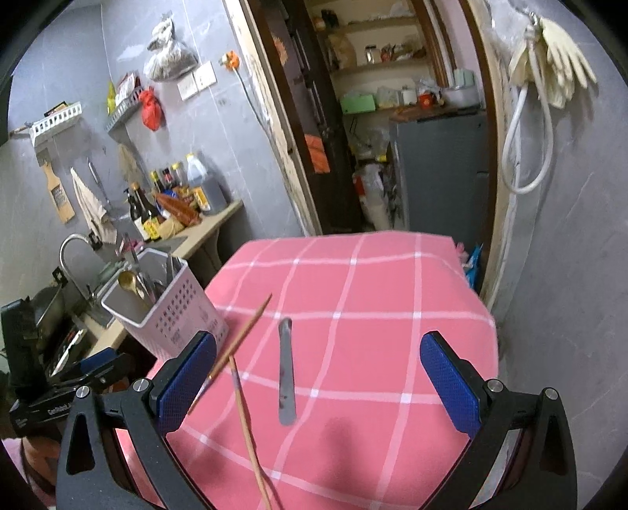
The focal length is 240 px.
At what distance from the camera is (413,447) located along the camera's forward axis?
0.487 feet

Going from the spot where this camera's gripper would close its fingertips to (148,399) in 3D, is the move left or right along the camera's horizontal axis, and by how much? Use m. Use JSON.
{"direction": "left", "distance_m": 0.056}

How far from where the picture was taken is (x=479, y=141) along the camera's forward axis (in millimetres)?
770

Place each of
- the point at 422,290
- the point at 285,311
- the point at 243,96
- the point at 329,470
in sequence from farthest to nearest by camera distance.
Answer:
the point at 243,96 → the point at 285,311 → the point at 422,290 → the point at 329,470

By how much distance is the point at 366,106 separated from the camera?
1.441 meters

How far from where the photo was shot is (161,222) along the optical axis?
813 millimetres

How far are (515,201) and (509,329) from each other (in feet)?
1.835

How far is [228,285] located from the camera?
17.70 inches

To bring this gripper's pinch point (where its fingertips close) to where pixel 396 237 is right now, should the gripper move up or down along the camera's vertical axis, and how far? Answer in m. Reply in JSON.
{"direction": "up", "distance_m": 0.085}

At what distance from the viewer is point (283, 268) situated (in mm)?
423

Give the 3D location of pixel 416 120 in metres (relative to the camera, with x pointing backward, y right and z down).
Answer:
(-0.805, 0.416, -0.593)

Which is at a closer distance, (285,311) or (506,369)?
(285,311)

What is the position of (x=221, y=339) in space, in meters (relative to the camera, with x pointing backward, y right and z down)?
(-0.337, -0.143, 0.114)

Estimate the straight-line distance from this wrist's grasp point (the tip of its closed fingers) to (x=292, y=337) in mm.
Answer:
197

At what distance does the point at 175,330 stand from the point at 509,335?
1139 millimetres

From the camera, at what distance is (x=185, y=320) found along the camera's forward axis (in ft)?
0.898

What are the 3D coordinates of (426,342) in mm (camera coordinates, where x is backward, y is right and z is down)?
(-97, 50, 35)

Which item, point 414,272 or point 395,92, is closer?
point 414,272

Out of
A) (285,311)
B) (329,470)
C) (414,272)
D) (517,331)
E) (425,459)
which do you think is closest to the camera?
(425,459)

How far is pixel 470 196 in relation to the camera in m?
0.936

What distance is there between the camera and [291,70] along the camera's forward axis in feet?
3.692

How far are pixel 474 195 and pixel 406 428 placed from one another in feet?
3.672

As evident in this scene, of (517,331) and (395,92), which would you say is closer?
(517,331)

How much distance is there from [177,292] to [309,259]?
0.226 meters

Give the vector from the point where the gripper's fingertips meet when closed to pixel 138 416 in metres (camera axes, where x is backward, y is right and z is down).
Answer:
(0.083, -0.053, 0.008)

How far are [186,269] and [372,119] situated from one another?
73.37 inches

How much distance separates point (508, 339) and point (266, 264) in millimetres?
1026
